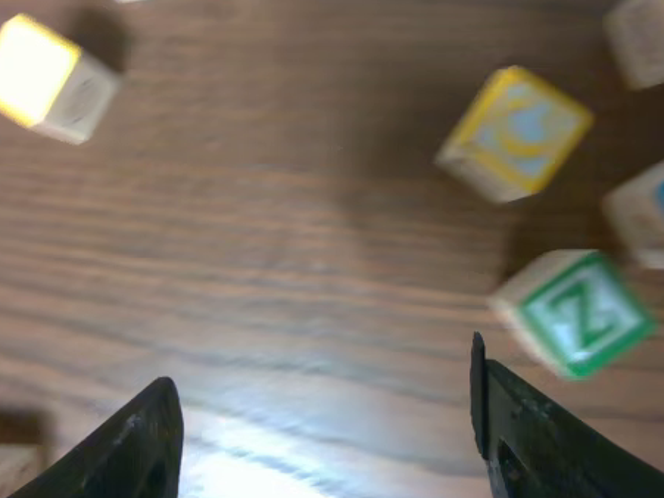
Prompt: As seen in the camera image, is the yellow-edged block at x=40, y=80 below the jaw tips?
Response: no

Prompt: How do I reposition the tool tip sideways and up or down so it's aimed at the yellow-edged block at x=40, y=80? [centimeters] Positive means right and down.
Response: (-9.5, -5.3)

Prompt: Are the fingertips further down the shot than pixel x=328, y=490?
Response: no

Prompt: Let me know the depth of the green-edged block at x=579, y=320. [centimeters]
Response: 14.2

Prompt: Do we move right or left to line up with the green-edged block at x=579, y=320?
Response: right

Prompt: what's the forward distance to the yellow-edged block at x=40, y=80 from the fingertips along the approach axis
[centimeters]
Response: 9.8

